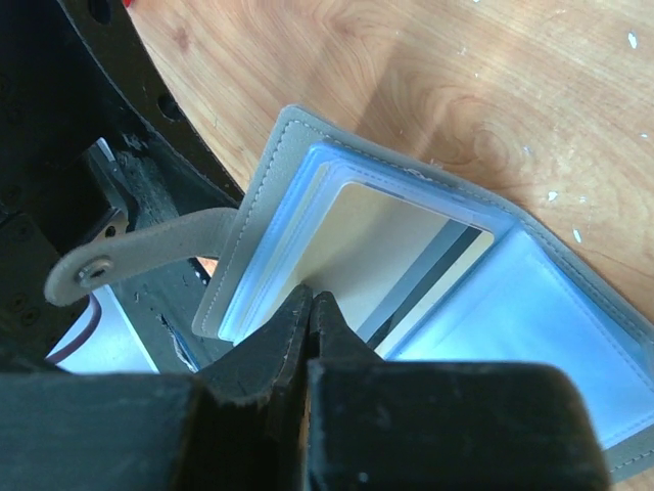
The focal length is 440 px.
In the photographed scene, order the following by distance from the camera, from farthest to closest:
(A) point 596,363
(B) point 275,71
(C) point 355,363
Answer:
(B) point 275,71
(A) point 596,363
(C) point 355,363

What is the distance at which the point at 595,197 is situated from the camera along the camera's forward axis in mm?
127

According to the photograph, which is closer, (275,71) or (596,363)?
(596,363)

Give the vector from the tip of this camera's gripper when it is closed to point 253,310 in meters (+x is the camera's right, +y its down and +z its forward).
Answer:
(-0.021, 0.006, 0.004)

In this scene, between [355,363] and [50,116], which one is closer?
[355,363]

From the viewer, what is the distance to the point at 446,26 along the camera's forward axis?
149 mm

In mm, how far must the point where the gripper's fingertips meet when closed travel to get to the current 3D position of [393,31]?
102

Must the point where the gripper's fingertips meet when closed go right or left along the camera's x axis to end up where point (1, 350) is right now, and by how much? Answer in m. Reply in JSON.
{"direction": "left", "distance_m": 0.073}

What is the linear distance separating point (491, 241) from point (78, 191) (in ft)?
0.448

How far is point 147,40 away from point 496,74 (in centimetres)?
24.3

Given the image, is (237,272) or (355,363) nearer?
(355,363)

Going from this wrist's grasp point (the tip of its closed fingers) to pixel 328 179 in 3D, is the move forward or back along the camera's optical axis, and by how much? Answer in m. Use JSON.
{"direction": "back", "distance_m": 0.028}

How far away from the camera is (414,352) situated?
159 millimetres

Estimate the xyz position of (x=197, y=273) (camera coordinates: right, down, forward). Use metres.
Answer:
(-0.087, 0.019, 0.297)

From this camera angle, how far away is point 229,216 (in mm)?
141

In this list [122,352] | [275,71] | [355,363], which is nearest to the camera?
[355,363]

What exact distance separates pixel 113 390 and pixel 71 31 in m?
0.128

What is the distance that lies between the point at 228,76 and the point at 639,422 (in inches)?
9.00

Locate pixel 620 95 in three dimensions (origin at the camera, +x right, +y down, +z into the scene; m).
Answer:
(0.081, -0.041, 0.118)

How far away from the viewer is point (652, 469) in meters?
0.129

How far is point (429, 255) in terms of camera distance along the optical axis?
14.2 cm

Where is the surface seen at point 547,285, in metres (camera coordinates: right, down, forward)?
(0.061, 0.011, 0.121)

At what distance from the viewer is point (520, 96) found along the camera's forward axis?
0.446 feet

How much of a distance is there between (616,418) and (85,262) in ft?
0.483

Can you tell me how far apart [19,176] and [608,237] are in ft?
0.563

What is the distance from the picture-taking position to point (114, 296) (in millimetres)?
397

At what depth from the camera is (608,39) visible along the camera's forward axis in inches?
4.63
